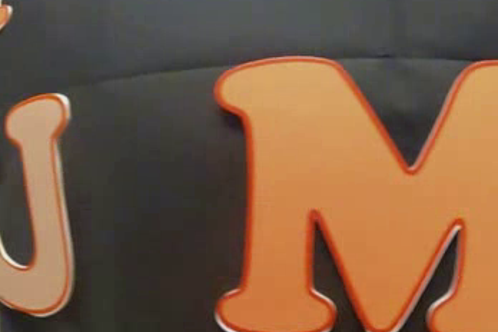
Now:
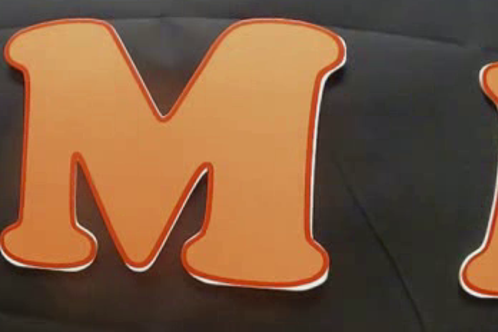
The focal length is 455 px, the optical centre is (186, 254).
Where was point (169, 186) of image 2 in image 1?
[420, 245]
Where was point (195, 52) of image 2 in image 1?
[433, 96]
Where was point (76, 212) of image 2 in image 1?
[312, 276]
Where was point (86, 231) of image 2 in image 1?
[323, 296]
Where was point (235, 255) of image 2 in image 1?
[480, 315]
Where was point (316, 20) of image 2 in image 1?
out of view
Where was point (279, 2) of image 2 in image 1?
out of view
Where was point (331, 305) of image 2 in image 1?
out of view
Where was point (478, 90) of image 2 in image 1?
out of view
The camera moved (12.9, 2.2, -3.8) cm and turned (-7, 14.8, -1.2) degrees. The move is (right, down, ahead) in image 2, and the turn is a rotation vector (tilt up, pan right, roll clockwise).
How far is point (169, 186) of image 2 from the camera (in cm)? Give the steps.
Match in image 1: (420, 245)
Lens distortion: too large to triangulate
Depth by eye ≈ 44.6 cm
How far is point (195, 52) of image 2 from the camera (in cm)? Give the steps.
Match in image 1: (433, 96)
Lens distortion: too large to triangulate
Depth by eye ≈ 42.3 cm
